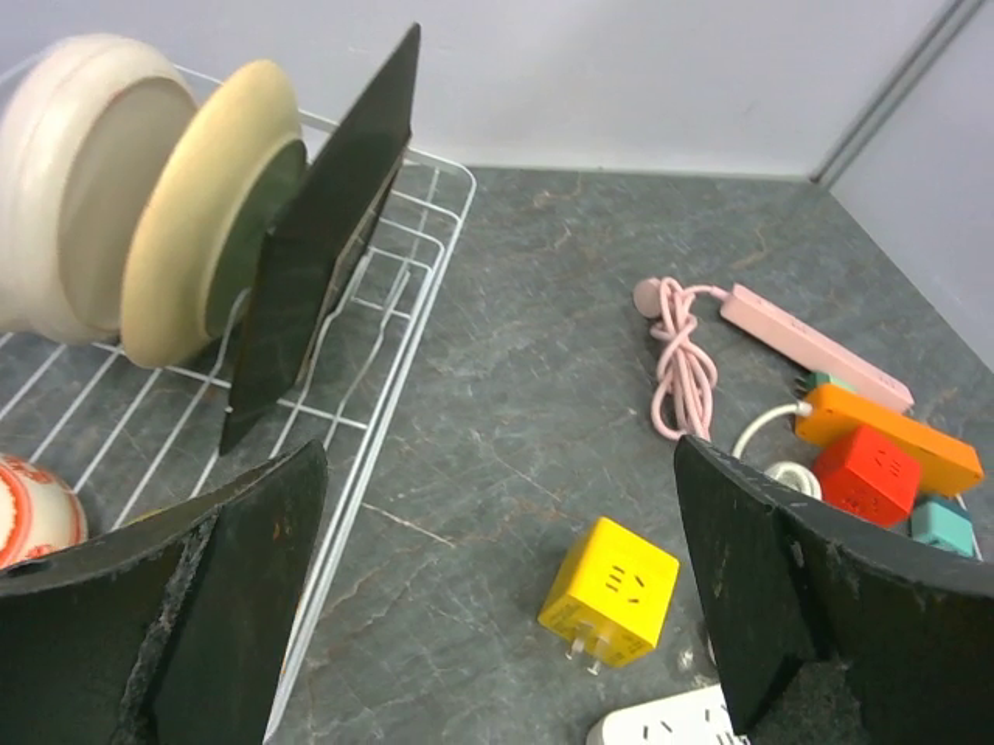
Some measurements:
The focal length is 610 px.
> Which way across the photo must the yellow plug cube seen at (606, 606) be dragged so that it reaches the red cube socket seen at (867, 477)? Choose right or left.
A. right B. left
A
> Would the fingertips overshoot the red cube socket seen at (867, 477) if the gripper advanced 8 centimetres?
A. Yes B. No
B
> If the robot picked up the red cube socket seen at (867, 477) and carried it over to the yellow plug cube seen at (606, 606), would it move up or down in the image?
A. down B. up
A
